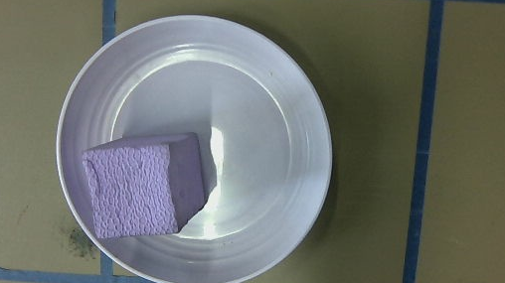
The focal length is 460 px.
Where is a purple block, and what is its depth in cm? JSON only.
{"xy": [143, 179], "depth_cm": 28.6}
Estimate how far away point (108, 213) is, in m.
0.29
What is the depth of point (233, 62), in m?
0.34
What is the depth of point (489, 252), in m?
0.35
